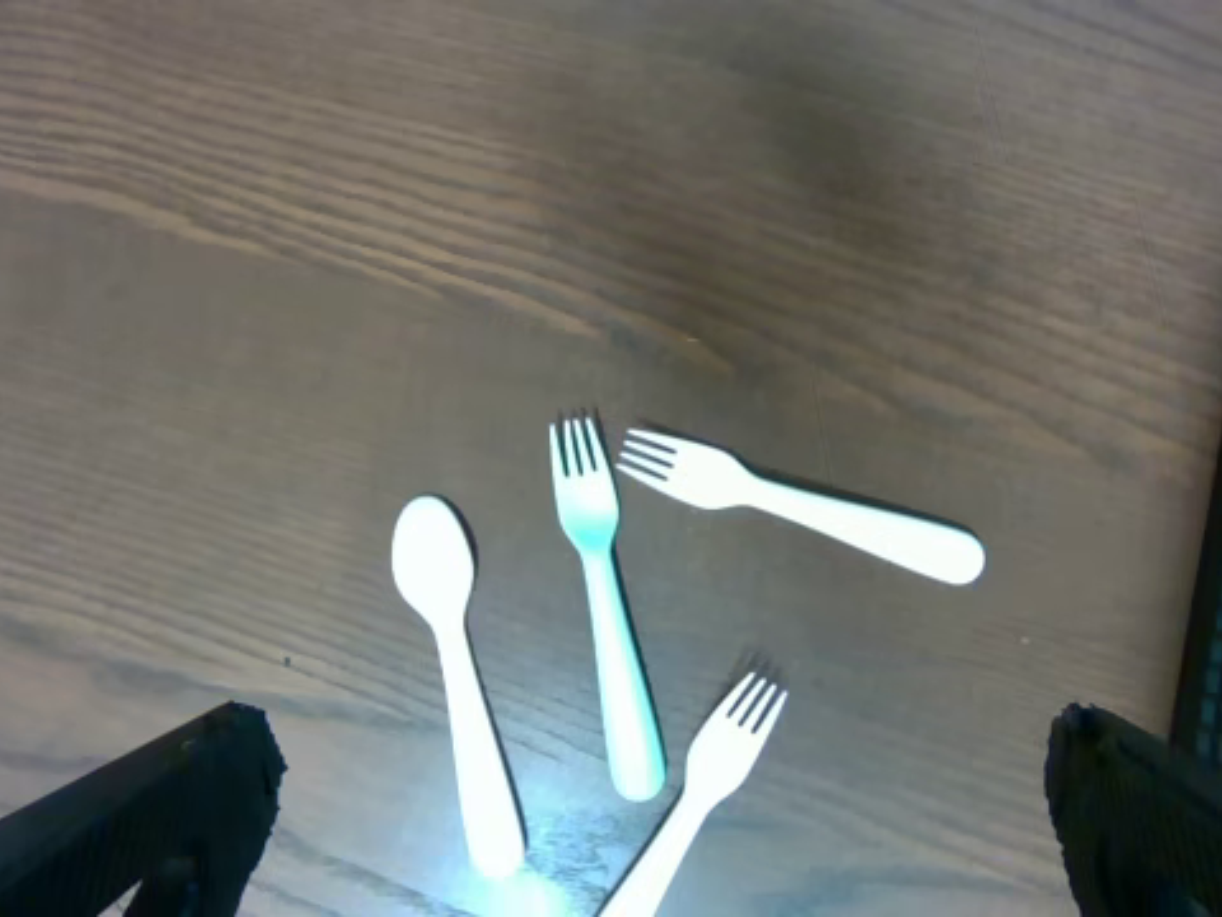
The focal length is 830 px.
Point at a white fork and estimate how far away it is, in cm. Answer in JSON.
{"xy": [688, 469], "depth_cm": 36.0}
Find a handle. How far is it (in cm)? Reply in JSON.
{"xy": [637, 765], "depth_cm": 34.2}
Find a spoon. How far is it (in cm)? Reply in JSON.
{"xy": [434, 569], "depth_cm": 35.5}
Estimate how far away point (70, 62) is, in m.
0.394
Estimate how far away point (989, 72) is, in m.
0.387
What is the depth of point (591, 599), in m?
0.353
